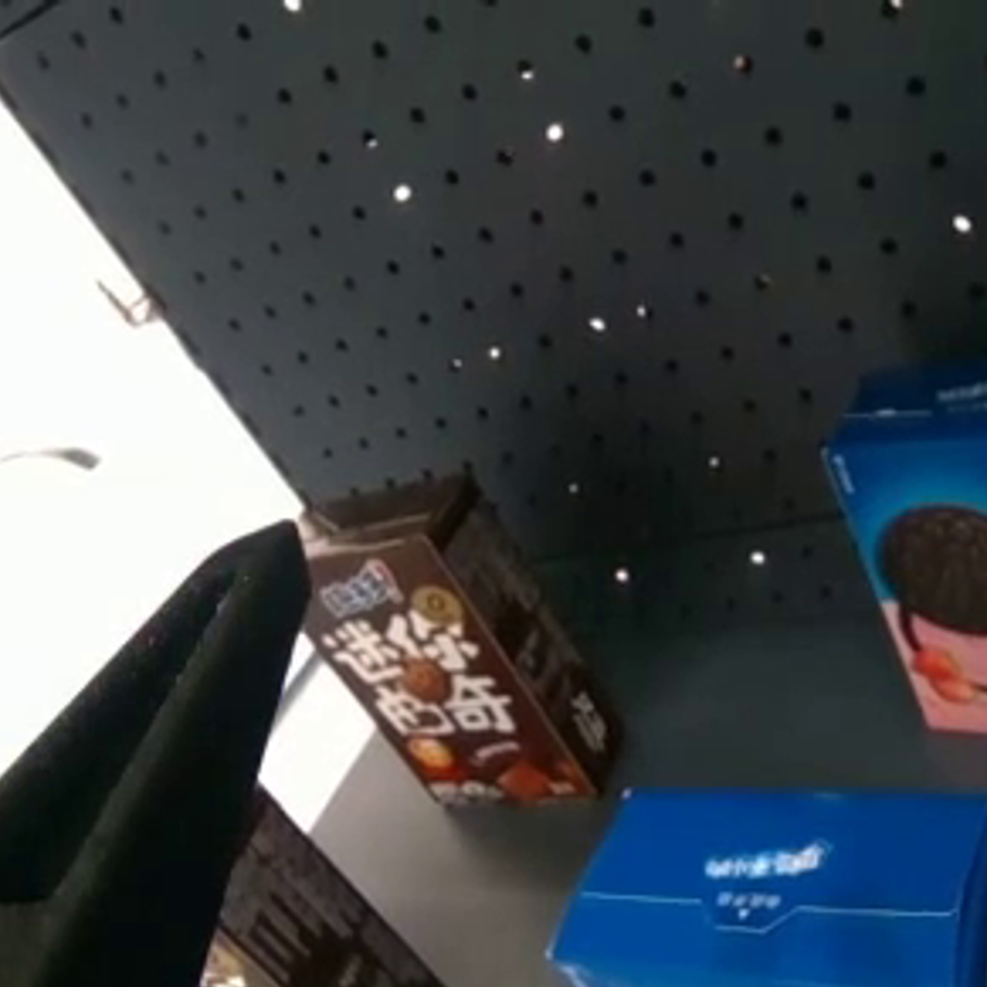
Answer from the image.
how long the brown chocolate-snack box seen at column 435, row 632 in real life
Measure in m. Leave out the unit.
0.154
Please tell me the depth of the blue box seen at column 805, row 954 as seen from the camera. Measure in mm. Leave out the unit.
224
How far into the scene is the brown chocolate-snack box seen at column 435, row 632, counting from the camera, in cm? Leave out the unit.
44.7
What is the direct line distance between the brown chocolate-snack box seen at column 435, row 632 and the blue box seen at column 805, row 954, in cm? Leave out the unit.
26.1
